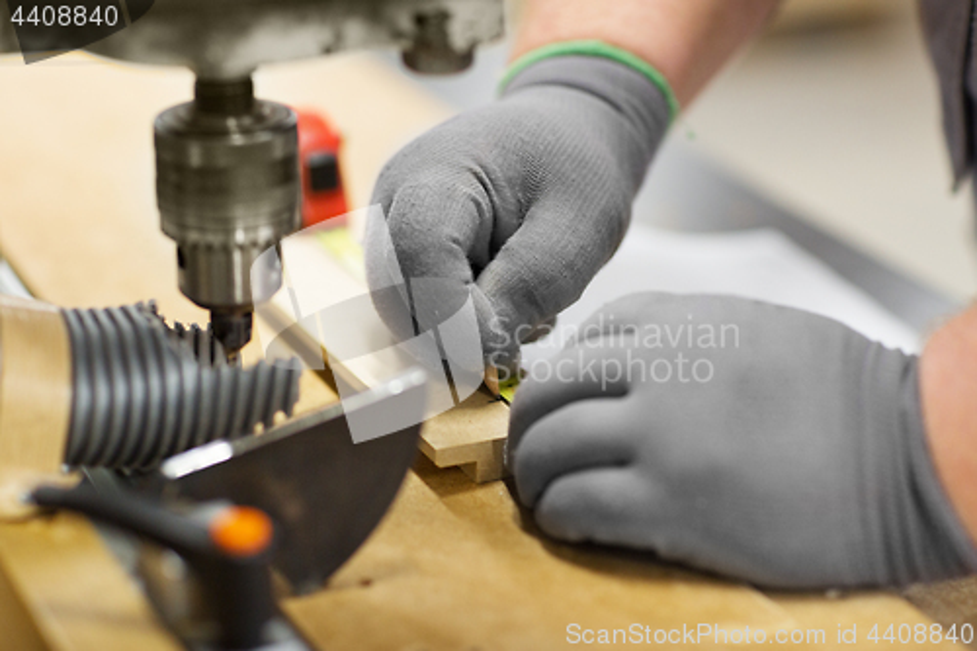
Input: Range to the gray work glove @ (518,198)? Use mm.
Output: Around 664mm.
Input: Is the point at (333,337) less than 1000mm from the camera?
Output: Yes.
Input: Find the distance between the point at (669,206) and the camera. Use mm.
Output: Around 917mm.
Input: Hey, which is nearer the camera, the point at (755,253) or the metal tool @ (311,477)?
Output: The metal tool @ (311,477).
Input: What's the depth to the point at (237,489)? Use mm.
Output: Around 557mm.
